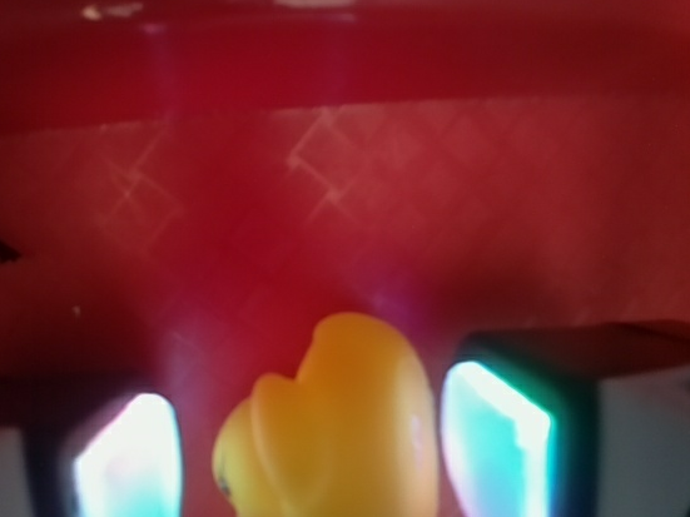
**How far back from the lens is the spot at pixel 226,179? Roughly is fine.**
3 inches

**For this image, determine the depth of the spot at pixel 68,163. Roughly is fine.**
3 inches

**Give me the direct distance from the spot at pixel 226,179 to the spot at pixel 248,309. Roughly is fine.**
1 inch

**What is the distance between the camera and the spot at pixel 216,144? Roughly is fine.**
3 inches

**What is the depth value of the spot at pixel 188,117? Roughly is fine.**
3 inches

**Depth reading at the spot at pixel 59,192? Roughly is fine.**
3 inches

